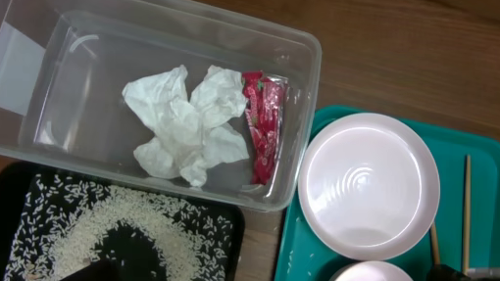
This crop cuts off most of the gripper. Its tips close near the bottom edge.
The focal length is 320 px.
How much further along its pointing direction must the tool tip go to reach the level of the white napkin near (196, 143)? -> 26.1 cm ahead.
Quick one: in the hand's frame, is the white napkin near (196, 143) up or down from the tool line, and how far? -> Go 6.4 cm down.
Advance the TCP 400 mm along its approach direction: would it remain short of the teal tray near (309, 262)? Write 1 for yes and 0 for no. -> 0
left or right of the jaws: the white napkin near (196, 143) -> Hmm, left.
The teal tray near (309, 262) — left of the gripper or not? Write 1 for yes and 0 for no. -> 0
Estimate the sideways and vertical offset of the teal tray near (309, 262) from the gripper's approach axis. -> Move the gripper 4.4 cm right and 21.7 cm down.
